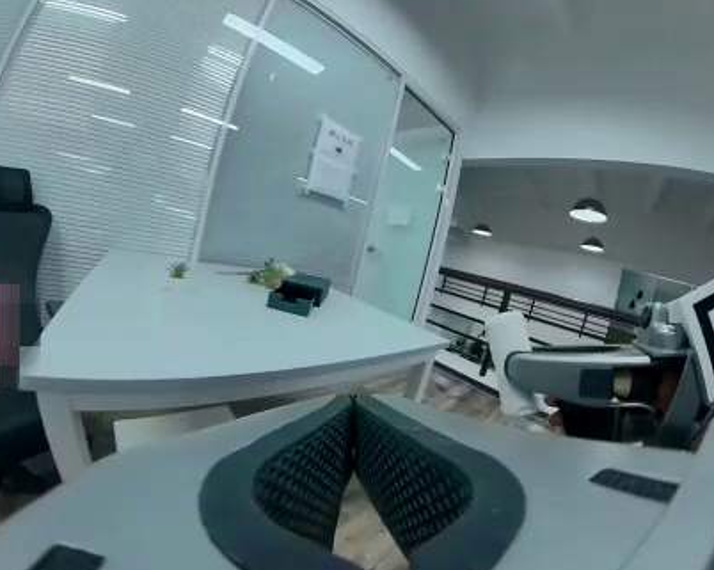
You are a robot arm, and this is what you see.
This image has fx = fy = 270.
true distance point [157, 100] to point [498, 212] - 5.1 m
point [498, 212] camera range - 4.5 m
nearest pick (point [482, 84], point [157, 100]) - Point [157, 100]
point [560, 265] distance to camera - 4.6 m
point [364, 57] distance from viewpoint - 1.5 m
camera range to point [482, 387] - 2.3 m
